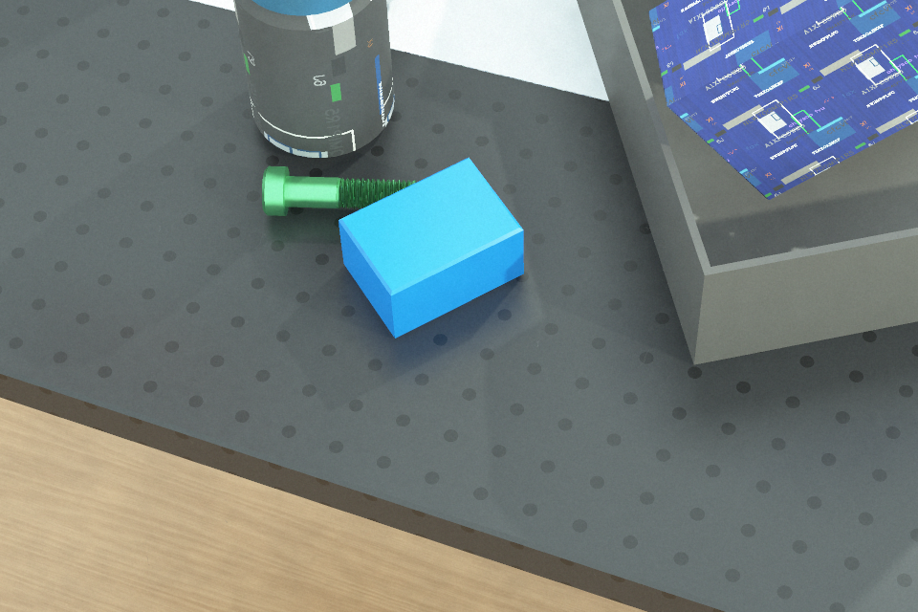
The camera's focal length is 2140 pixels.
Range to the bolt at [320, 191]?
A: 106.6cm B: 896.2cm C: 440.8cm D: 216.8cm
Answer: A
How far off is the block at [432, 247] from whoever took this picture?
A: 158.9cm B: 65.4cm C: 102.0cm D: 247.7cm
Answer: C
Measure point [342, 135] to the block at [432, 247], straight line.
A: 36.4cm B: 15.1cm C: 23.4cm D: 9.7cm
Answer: D
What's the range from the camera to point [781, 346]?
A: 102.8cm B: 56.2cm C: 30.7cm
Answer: A
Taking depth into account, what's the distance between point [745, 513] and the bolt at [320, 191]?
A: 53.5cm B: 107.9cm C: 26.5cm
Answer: C
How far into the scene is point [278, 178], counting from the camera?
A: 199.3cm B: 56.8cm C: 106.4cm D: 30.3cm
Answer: C
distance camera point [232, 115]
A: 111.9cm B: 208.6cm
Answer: A
